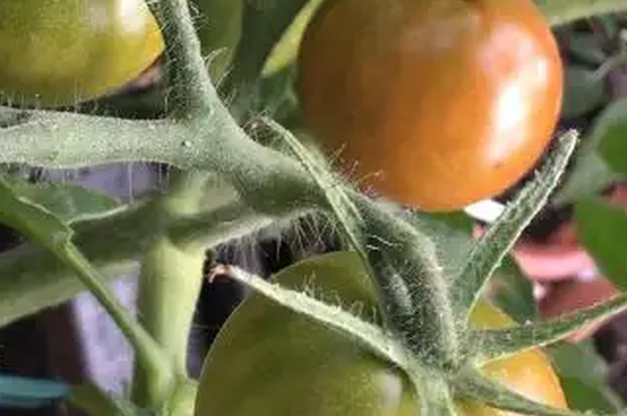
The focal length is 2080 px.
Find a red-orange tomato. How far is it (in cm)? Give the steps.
Location: (429, 91)
Opposite edges: (297, 63), (557, 116)
Size in the image = sqrt((557 - 297)^2 + (116 - 63)^2) = 265 px
True size: about 4.1 cm
Distance from the camera = focal length * true size / size in the image = 2080 * 4.1 / 265 = 32.2 cm
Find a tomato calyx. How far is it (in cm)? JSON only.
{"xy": [443, 320], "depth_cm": 26.6}
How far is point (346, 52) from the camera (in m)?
0.320
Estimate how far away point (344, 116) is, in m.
0.325
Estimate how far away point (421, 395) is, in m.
0.264
